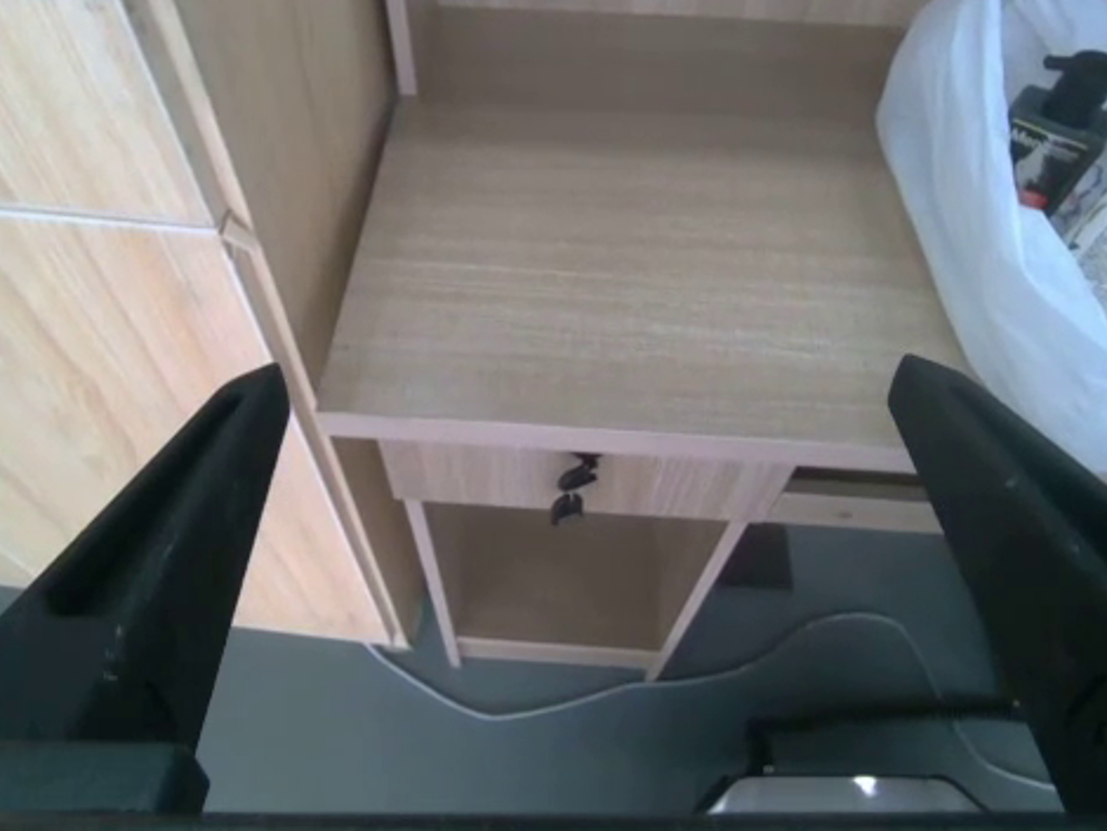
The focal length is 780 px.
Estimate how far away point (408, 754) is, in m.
1.045
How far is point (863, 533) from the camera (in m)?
1.225
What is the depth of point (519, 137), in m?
0.635
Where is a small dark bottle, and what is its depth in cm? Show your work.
Location: (1061, 121)
Endpoints: (1016, 98), (1101, 149)
Size in pixels = sqrt((1101 - 1016)^2 + (149 - 98)^2) = 99 px
Real size ≈ 6.1 cm
Distance from the camera = focal length * real size / size in pixels = 780 * 6.1 / 99 = 48.1 cm
